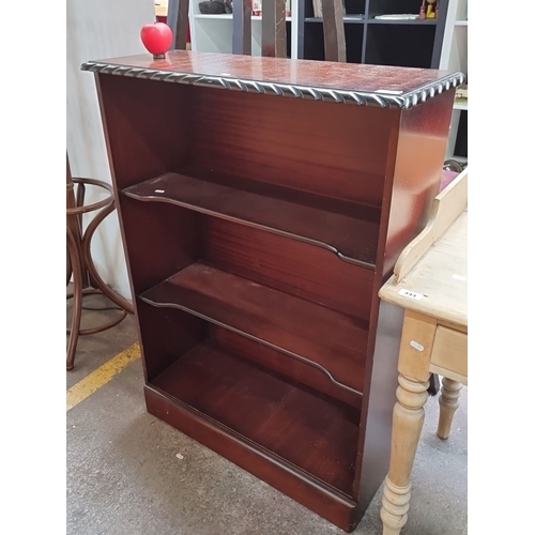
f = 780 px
### need width of the bookcase shelf at (275, 250)
Measure in m. Tell me briefly.
It's about 0.78 metres across.

### Next: overall length of the bookcase shelf at (275, 250). Measure in m. Tell me briefly.
It's 1.19 metres long.

### What's the depth to the bookcase shelf at (275, 250)? Measure in m. Tell me briefly.
Its depth is about 2.15 metres.

### Does a 0.11 metres opening suffice to grasp the red apple ornament across its width?
Yes

